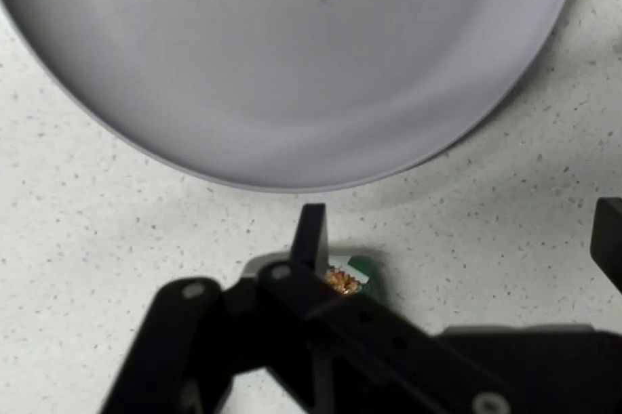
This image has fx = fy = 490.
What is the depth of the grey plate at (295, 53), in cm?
22.8
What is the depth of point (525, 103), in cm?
25.2
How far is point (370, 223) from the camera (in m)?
0.27
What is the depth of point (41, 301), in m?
0.29
